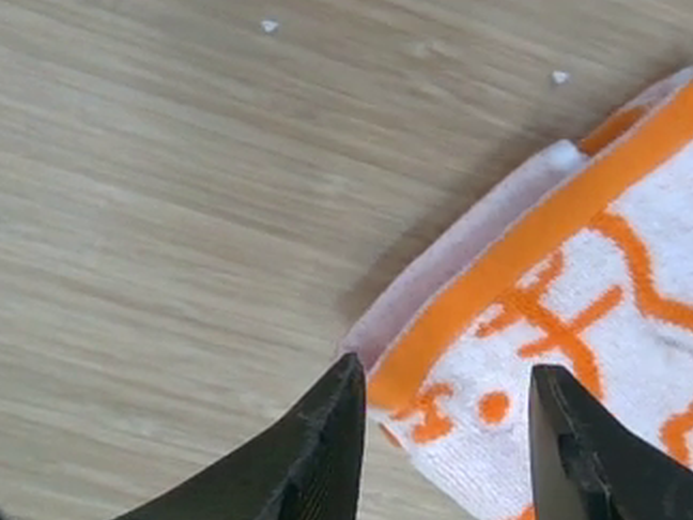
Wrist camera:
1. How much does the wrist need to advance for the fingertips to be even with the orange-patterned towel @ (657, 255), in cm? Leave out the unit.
7.7
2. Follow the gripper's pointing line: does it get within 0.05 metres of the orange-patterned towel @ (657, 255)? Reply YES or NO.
NO
